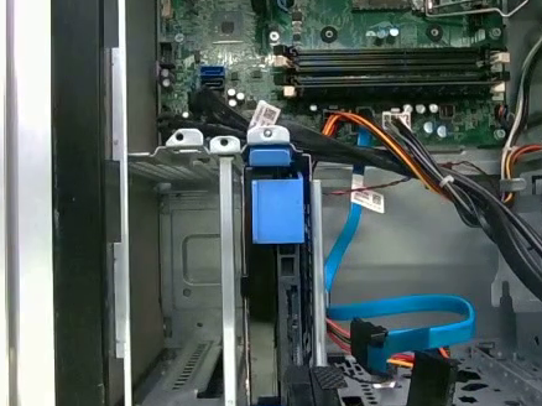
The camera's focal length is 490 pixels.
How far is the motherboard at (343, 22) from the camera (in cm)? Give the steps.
Real size: about 24.3 cm
Edges: (160, 22), (503, 22)
Apparent size = 503 - 160 = 343 px
Distance = focal length * real size / apparent size = 490 * 24.3 / 343 = 34.7 cm
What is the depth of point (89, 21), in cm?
18.6
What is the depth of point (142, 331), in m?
0.28
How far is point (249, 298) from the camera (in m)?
0.20
